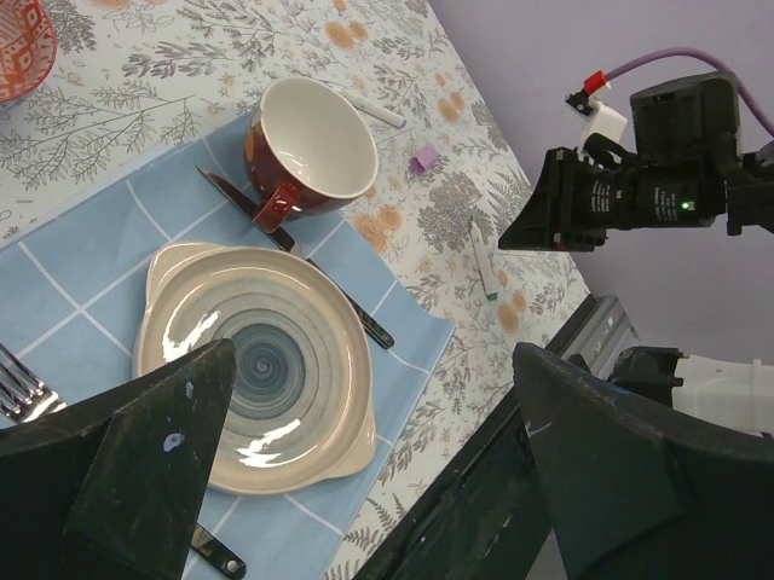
- In a camera coordinate system whose z axis points into the scene, would the dark-handled knife at (286, 238) sit at a higher z than the fork at (28, 399)?
- yes
- In image coordinates where y increases downward, which object has the bigger y value: the fork at (28, 399) or the dark-handled knife at (286, 238)?
- the fork
- Splitting the image down the middle and listing items per half, on which half's list, right or left, does the fork at (28, 399) appear?
- left
- If a robot mixed up left and right and fetched what it thought was the left one of the dark-handled knife at (286, 238) and the fork at (28, 399) in this image, which would it bring, the fork at (28, 399) or the dark-handled knife at (286, 238)?
- the dark-handled knife
